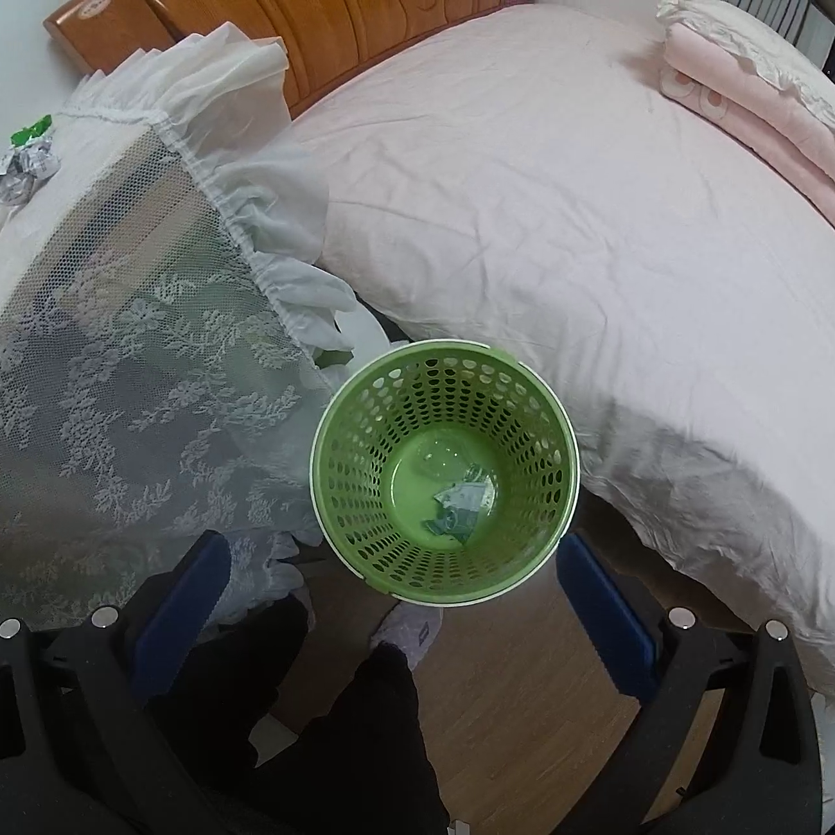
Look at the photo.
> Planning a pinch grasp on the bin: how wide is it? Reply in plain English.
10.5 inches wide.
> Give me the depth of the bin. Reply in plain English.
About 14.1 inches from the camera.
